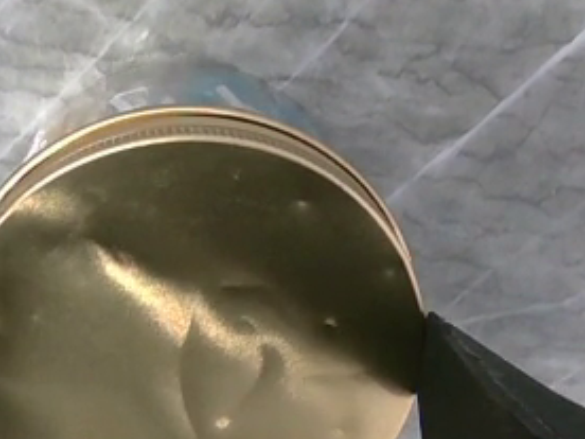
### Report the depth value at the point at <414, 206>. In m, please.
0.209 m.

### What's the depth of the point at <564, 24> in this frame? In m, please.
0.197 m.

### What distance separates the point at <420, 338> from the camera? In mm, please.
143 mm.

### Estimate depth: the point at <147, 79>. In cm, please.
18.8 cm.

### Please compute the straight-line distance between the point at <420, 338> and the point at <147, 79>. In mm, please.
88 mm.

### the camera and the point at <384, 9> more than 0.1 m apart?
Yes.

